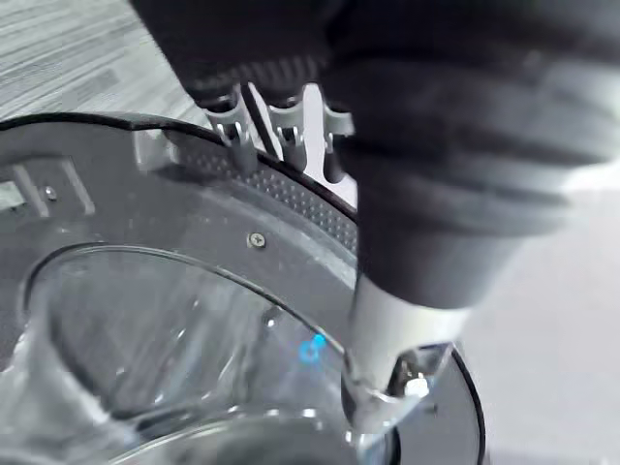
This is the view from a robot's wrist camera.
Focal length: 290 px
Query: How far are the surface at (30, 318) and the surface at (415, 379) from each other? (in m)
Result: around 0.24m
Query: How far are the surface at (147, 130) and the surface at (282, 20) from each other? (in m)
Result: around 0.11m
Query: How far are the surface at (220, 105) and the surface at (126, 62) from each other? (in m)
Result: around 0.86m
Query: How far back from the lens is the surface at (147, 130)? (in m)
Result: around 0.14m
Query: nearer the camera? the surface at (415, 379) or the surface at (48, 49)
Result: the surface at (415, 379)
Query: If I'm looking through this camera, how far away is the surface at (220, 105)? (in m)
Result: around 0.10m
